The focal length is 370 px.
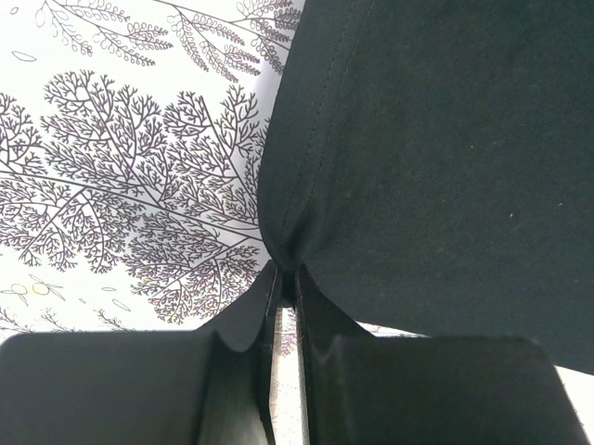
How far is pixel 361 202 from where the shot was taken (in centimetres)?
13.7

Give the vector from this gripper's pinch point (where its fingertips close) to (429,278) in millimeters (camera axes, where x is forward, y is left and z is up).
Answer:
(8, -62, -5)

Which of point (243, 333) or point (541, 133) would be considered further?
point (541, 133)

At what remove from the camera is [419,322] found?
0.557 ft

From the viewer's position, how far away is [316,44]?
11.0 cm

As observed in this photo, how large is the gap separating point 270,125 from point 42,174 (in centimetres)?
8.2

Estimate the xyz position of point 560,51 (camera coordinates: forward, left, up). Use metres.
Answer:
(0.114, -0.085, 0.055)

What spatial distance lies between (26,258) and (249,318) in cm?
11.1

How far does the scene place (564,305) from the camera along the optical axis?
16.9cm

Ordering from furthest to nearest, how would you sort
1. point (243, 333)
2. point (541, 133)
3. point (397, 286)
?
point (397, 286)
point (541, 133)
point (243, 333)

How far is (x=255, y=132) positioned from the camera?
122mm

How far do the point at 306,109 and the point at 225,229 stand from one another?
0.178ft

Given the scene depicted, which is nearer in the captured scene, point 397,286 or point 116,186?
point 116,186

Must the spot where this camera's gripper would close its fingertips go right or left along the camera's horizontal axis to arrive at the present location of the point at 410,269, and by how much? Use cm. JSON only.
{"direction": "right", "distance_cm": 5.3}

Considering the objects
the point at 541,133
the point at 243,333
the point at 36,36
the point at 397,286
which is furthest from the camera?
the point at 397,286

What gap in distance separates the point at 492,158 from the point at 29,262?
184 millimetres

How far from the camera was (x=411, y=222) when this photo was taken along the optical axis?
14.3 cm

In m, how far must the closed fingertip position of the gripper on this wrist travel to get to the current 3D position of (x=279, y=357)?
0.056

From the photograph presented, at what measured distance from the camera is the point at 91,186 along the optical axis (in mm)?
130

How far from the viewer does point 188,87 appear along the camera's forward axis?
0.114m

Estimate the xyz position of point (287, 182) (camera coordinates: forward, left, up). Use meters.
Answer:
(0.133, 0.001, 0.016)

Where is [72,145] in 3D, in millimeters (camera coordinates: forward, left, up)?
(122, 73, 27)

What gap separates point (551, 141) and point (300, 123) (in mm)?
92

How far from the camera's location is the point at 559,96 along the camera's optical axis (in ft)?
0.399

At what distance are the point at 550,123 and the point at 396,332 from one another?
0.348 ft

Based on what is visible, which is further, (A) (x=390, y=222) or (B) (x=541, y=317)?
(B) (x=541, y=317)

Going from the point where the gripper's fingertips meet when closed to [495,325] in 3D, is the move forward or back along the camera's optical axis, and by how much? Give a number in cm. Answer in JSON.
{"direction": "forward", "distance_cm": 2.4}
